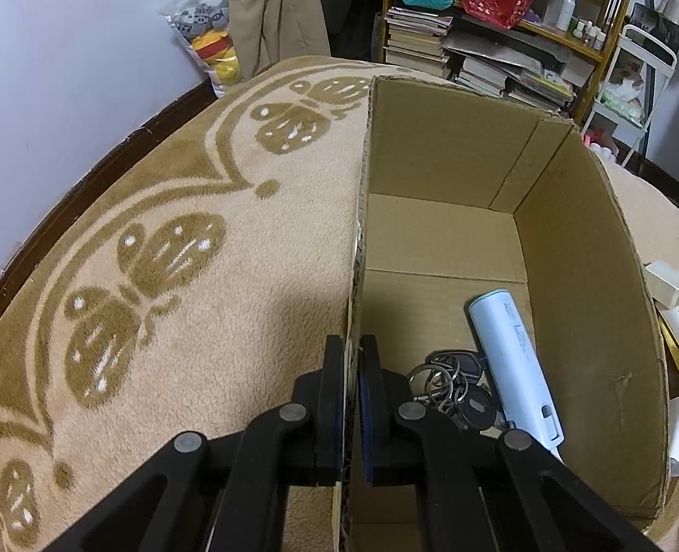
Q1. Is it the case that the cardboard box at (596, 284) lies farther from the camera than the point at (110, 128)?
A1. no

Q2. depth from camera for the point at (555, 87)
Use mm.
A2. roughly 742 millimetres

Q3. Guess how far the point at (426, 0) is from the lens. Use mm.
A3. roughly 674 millimetres

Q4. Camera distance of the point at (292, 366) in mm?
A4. roughly 209 millimetres

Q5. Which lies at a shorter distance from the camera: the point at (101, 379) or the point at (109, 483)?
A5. the point at (109, 483)

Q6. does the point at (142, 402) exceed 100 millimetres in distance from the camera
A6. yes

